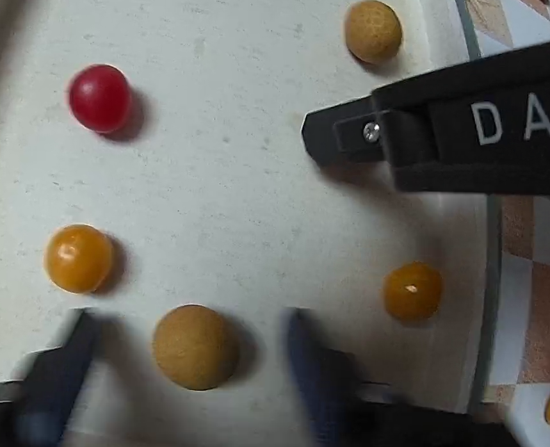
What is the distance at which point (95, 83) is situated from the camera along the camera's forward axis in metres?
0.113

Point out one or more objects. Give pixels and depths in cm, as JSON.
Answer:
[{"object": "brown longan", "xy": [195, 346], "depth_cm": 10.6}]

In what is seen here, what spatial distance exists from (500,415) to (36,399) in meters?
0.197

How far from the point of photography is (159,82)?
0.138 meters

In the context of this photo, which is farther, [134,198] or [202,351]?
[134,198]

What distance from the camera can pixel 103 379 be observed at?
0.384 feet

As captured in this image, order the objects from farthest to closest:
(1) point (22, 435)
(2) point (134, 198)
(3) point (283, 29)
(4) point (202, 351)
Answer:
(3) point (283, 29), (2) point (134, 198), (4) point (202, 351), (1) point (22, 435)

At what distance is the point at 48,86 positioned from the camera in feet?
0.419

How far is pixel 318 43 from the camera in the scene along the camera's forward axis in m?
0.159

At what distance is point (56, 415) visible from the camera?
0.212ft

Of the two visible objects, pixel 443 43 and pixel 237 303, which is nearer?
pixel 237 303

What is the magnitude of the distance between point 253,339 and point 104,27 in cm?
13.6

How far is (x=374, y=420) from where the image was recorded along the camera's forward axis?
72 mm

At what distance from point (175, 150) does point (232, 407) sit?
3.67 inches

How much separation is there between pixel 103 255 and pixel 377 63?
132mm

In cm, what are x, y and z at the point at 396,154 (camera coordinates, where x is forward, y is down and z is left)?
(8.5, -1.5, -2.8)

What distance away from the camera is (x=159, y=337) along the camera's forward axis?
0.360 feet

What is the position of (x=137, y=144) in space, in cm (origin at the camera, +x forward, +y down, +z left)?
(13.2, -2.8, 4.8)
